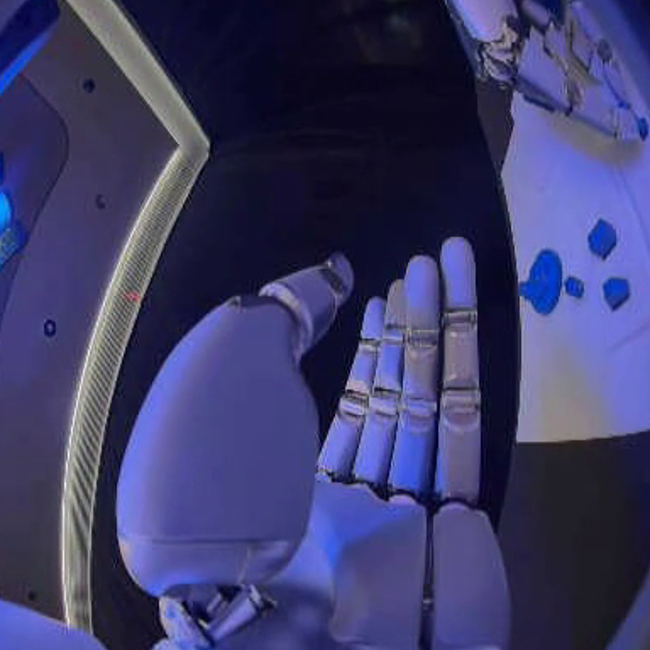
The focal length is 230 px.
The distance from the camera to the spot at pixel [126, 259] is 1.27 metres.
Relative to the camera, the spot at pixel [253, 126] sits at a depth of 1.47 metres.
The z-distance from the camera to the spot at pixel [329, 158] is 1.00 metres.
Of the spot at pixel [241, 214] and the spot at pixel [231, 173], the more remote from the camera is the spot at pixel [231, 173].
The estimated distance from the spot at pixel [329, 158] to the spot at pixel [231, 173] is 0.79 metres.
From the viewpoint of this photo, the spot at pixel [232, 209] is 1.21 metres away.
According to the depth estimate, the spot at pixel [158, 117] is 1.25 metres from the camera.
